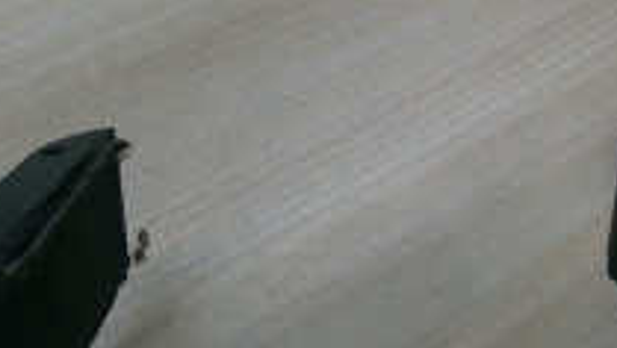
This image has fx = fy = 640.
1. How far is pixel 104,258 located from pixel 84,16 in m? Answer in a sentence.
It comes to 0.072 m.
2. Which is the far one, pixel 104,258 or pixel 577,154? Answer in a sentence.
Pixel 577,154 sits farther back.
3. what depth is pixel 355,328 at
(Unit: m) Tell me briefly.
Roughly 0.117 m from the viewpoint.
4. What distance is pixel 305,284 from the camera at in m? Tell me briefly.
Close to 0.120 m.
5. Pixel 84,16 closer than 0.28 m to the lens? Yes or no?
yes
6. Looking at this photo, what's the depth of pixel 314,69 in m? Tell me briefly.
Depth: 0.139 m.
7. Determine the distance from pixel 400,89 to pixel 577,154. (Unit: m) Tell me briefly.
Straight line: 0.040 m.
